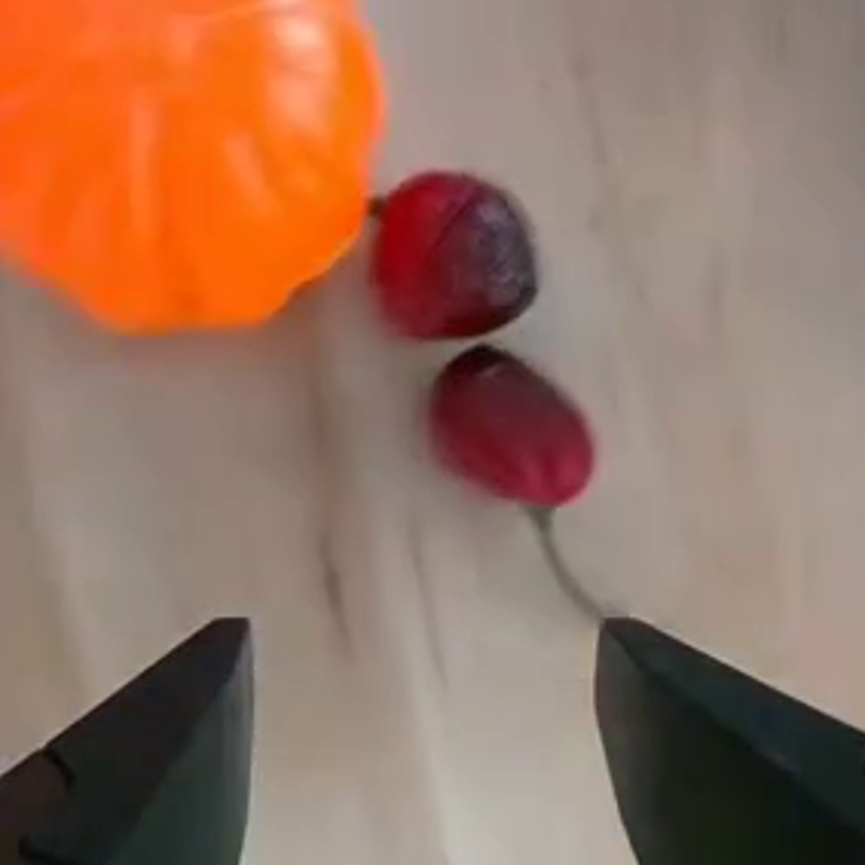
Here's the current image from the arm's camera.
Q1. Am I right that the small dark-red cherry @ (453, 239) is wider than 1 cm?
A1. yes

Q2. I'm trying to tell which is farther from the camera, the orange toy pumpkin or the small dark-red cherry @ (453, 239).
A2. the small dark-red cherry

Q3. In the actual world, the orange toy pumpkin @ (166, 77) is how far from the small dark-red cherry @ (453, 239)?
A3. roughly 4.0 cm

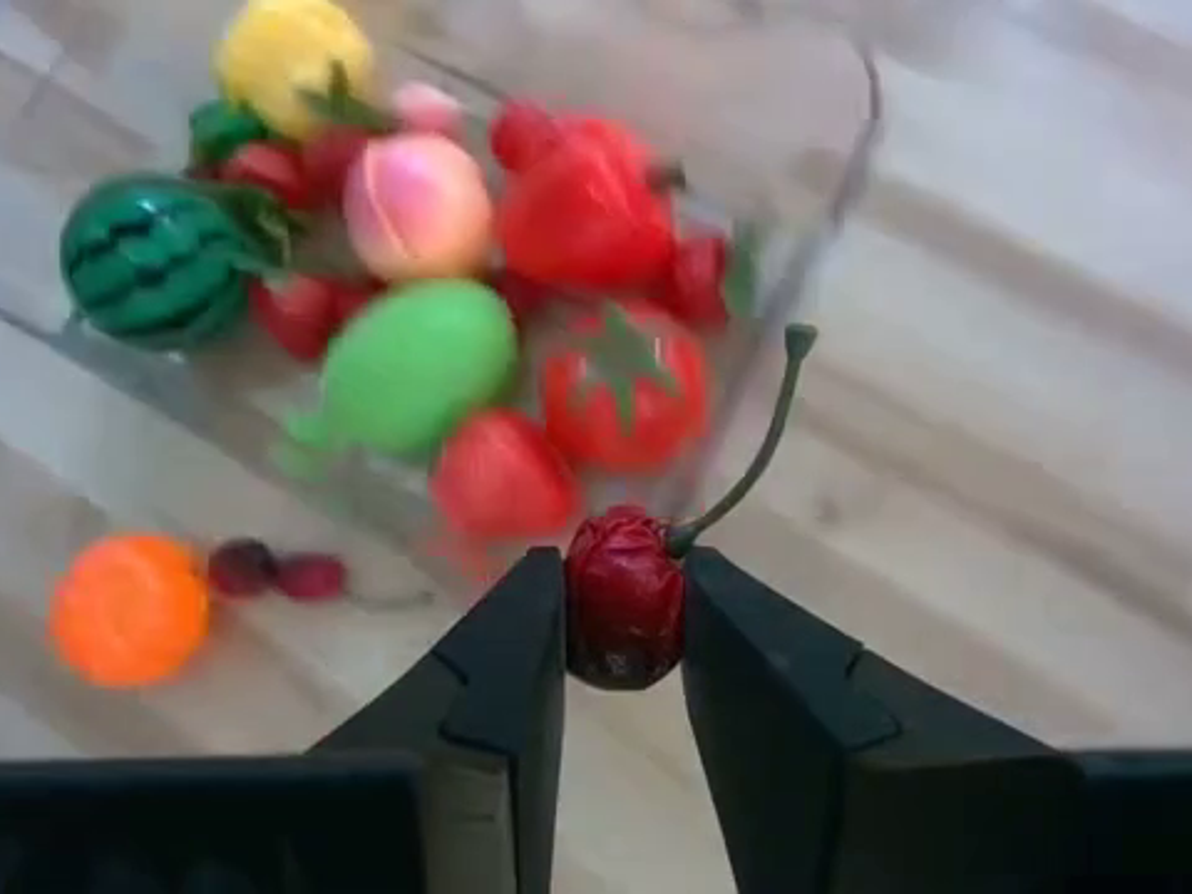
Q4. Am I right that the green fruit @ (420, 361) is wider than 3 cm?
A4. yes

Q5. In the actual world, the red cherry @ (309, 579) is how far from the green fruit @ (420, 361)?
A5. roughly 8.8 cm

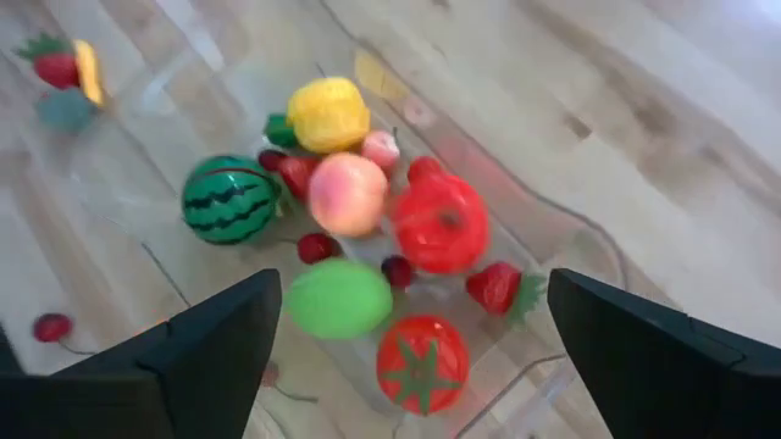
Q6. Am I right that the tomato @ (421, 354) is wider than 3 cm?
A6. yes

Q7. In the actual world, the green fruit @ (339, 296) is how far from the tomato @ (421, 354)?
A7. roughly 5.7 cm

